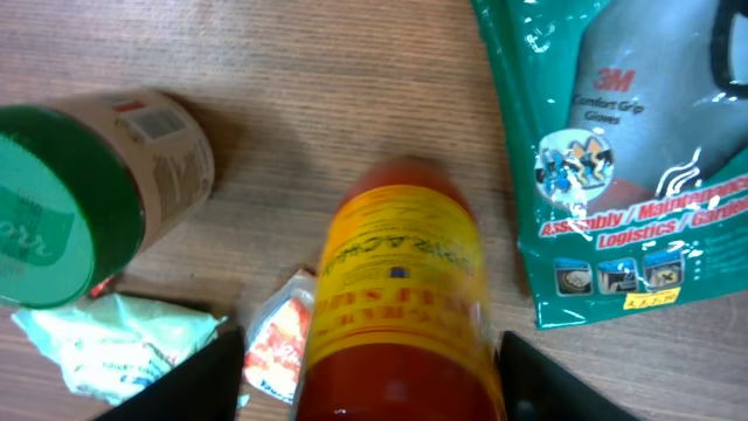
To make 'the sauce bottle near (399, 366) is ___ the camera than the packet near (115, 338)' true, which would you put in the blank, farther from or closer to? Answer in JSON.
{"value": "closer to"}

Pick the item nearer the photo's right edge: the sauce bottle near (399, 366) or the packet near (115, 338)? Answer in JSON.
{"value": "the sauce bottle"}

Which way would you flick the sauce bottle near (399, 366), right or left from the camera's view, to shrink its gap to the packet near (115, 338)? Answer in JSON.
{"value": "left"}

